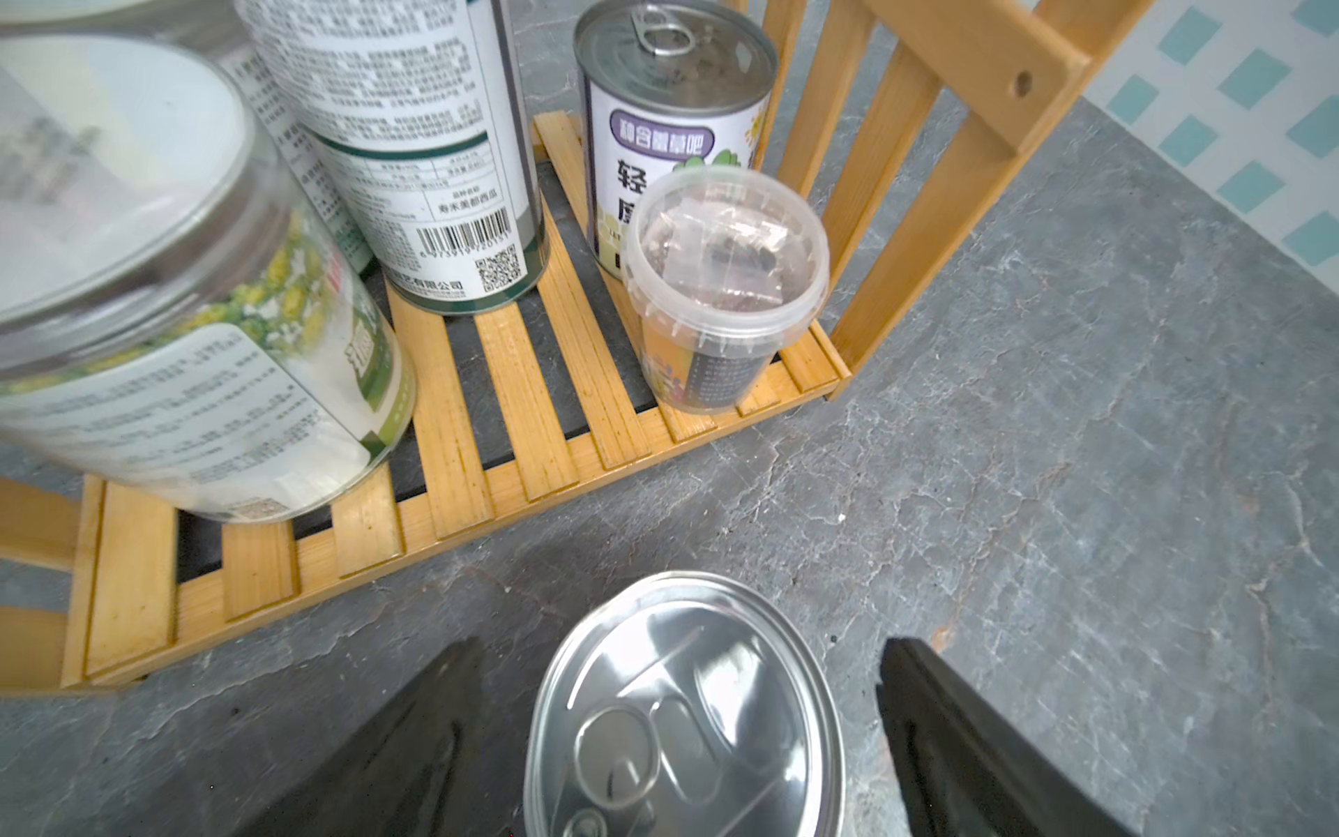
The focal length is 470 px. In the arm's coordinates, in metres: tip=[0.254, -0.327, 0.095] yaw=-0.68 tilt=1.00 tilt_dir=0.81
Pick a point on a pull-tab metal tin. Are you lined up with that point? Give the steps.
Pull-tab metal tin: at (685, 736)
Spot straight below the gripper: (664, 675)
Offset right in the image: about 0.005 m
Offset up in the image: about -0.013 m
Image right, in the arm's axes = (cos(yaw), sin(yaw)) = (cos(-0.68), sin(-0.68)) = (0.778, -0.629)
Image up, in the arm's axes = (-sin(yaw), cos(yaw)) = (0.629, 0.778)
Move = offset right * image right + offset up * image up = 0.005 * (0.778, -0.629) + (-0.013) * (0.629, 0.778) = (-0.004, -0.013) m
New position = tip + move = (0.254, -0.327) + (-0.004, -0.013) = (0.250, -0.340) m
Length of the move = sqrt((-0.004)^2 + (-0.013)^2) = 0.014 m
Lined up (within 0.02 m)? 0.014 < 0.02, so yes
